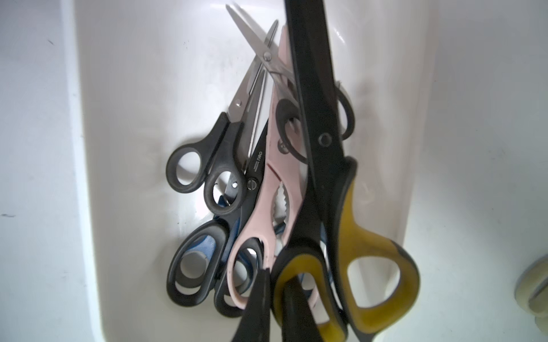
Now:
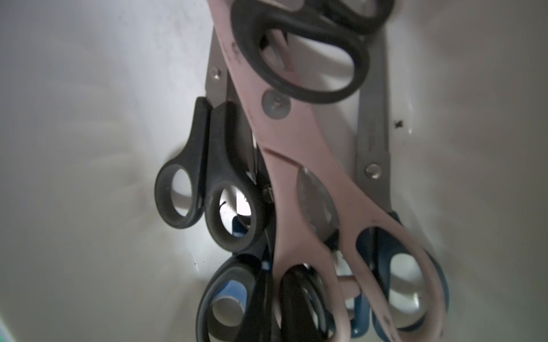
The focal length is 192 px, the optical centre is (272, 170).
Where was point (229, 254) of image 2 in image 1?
[210, 219]
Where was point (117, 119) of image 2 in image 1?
[156, 103]
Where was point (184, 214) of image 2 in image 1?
[185, 183]
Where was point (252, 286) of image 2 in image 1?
[221, 242]
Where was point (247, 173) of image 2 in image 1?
[241, 167]
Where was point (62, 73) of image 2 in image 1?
[124, 59]
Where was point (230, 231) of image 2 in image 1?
[217, 202]
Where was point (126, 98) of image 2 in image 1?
[169, 93]
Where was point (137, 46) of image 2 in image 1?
[190, 65]
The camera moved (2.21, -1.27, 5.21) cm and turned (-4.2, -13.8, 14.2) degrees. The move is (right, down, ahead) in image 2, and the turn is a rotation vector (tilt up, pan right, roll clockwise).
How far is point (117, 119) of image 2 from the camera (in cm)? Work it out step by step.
Match in image 1: (156, 103)
Lens distortion: small
Corrected for the turn = (156, 103) rotated by (4.2, 13.8, -14.2) degrees = (197, 118)
Disparity in x = 197 − 117 = 80 px
Pixels from centre = 197 − 272 = -75 px
Depth = (focal length × move right − pixels from centre × move ahead) / disparity = (192 × 2.21 − (-75) × 5.21) / 80 = (424.32 − (-390.75)) / 80 = 815.07 / 80 = 10.2 cm
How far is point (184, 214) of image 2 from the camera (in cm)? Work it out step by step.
Match in image 1: (185, 183)
Lens distortion: small
Corrected for the turn = (185, 183) rotated by (4.2, 13.8, -14.2) degrees = (240, 182)
Disparity in x = 240 − 184 = 56 px
Pixels from centre = 240 − 272 = -32 px
Depth = (focal length × move right − pixels from centre × move ahead) / disparity = (192 × 2.21 − (-32) × 5.21) / 56 = (424.32 − (-166.72)) / 56 = 591.04 / 56 = 10.6 cm
